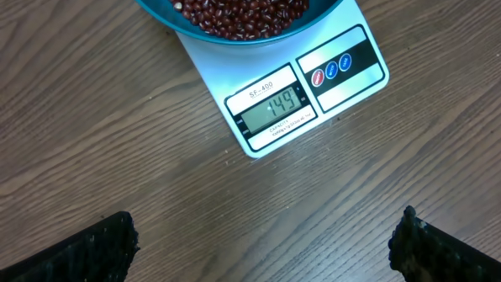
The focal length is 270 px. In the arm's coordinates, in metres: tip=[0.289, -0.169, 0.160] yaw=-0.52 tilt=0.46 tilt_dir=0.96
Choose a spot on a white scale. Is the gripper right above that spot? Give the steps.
White scale: pixel (210, 67)
Spot straight below the gripper: (261, 168)
Error right in the image ≈ -0.045 m
Error up in the image ≈ 0.089 m
Image right, in the arm's axes = (cos(yaw), sin(yaw)) = (cos(-0.52), sin(-0.52)) = (0.868, -0.497)
Image up, in the arm's axes = (-sin(yaw), cos(yaw)) = (0.497, 0.868)
Move = error right × image right + error up × image up = -0.045 × (0.868, -0.497) + 0.089 × (0.497, 0.868) = (0.005, 0.100) m
Target = tip + move = (0.289, -0.169) + (0.005, 0.100) = (0.294, -0.069) m
Distance to move = √(0.005² + 0.100²) = 0.100 m
Lined up (within 0.02 m)? 0.100 ≥ 0.02, so no
